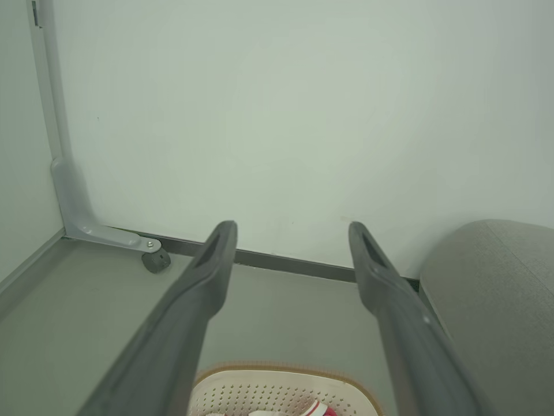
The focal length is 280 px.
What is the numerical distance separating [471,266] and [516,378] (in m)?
0.219

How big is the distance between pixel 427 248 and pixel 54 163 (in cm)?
88.9

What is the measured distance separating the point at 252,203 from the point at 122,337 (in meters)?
0.382

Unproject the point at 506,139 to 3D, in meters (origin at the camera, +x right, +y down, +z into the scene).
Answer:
(0.496, -0.149, 0.572)

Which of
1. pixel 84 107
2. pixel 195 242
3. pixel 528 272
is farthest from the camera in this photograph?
pixel 195 242

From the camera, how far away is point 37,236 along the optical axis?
56.5 cm

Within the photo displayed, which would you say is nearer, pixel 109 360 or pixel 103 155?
pixel 109 360

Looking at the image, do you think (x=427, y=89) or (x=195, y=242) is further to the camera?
(x=195, y=242)

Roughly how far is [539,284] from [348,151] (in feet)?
1.392

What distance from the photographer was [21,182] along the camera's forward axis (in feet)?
1.656

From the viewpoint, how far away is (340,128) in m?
0.575

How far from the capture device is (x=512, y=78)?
51.1cm

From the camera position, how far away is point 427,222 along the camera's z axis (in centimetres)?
68.8

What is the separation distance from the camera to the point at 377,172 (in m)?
0.622

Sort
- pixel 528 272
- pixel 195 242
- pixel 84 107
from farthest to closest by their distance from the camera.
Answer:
pixel 195 242, pixel 84 107, pixel 528 272

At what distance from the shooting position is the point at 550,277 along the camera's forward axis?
448 mm

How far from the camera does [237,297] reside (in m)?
0.675

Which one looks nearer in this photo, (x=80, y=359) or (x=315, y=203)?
(x=80, y=359)

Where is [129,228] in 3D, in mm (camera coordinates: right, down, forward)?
(-367, 51, 712)

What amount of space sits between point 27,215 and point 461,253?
895 millimetres

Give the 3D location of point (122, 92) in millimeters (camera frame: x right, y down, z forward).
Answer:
(-294, -221, 549)

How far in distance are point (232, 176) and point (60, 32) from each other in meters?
0.394

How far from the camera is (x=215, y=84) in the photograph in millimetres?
540
